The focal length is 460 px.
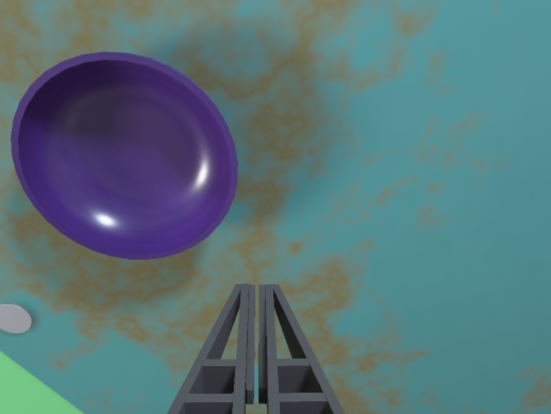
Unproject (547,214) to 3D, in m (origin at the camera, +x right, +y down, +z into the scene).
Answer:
(0.149, 0.004, 0.253)

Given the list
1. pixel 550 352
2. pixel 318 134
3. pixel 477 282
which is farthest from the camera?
pixel 550 352

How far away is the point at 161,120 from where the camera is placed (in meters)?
0.22

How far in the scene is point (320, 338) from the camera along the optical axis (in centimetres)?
29.1

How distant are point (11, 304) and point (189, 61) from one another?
179 mm

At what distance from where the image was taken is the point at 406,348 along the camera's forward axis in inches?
11.68

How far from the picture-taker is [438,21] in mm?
205

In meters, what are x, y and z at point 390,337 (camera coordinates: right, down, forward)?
(0.074, 0.084, 0.292)

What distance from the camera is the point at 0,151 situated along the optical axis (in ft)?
0.75

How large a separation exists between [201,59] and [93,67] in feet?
0.15

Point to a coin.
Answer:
[12, 317]

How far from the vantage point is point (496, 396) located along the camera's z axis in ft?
1.05

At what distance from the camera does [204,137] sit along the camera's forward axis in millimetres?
220

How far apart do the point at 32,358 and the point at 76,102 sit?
0.18 meters

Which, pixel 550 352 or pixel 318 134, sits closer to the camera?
pixel 318 134

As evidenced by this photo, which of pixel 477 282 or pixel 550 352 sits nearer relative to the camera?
pixel 477 282

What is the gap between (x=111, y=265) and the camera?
260 millimetres

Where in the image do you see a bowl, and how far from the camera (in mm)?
[124,155], 226 mm

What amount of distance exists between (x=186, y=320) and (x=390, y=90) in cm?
17.6
